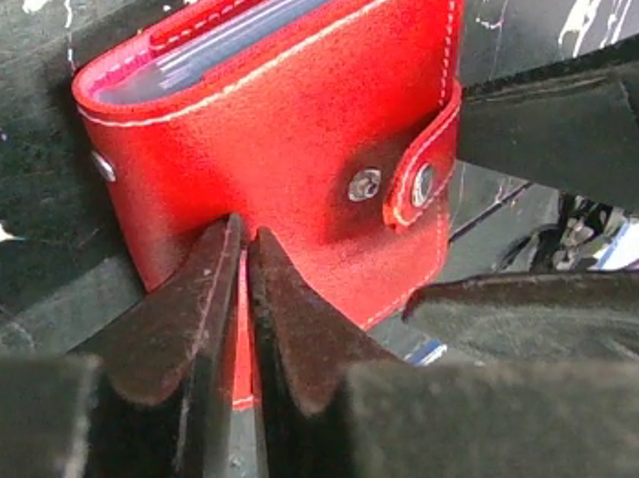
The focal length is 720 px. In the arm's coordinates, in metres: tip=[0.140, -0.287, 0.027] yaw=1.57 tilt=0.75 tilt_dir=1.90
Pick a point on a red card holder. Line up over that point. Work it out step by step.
Red card holder: at (321, 132)
Where the gripper would land: (195, 201)
Error right in the image ≈ 0.016 m
Error up in the image ≈ 0.023 m
Image right, in the arm's axes = (cos(yaw), sin(yaw)) = (cos(1.57), sin(1.57)) = (0.001, 1.000)
Image up, in the arm's axes = (-sin(yaw), cos(yaw)) = (-1.000, 0.001)
Move = error right · image right + error up · image up = 0.016 · (0.001, 1.000) + 0.023 · (-1.000, 0.001) = (-0.023, 0.016) m
Goal = tip + move = (0.140, -0.287) + (-0.023, 0.016) = (0.117, -0.271) m
Distance to move = √((-0.023)² + 0.016²) = 0.028 m
Lined up before the move (within 0.02 m)? 0.028 ≥ 0.02, so no
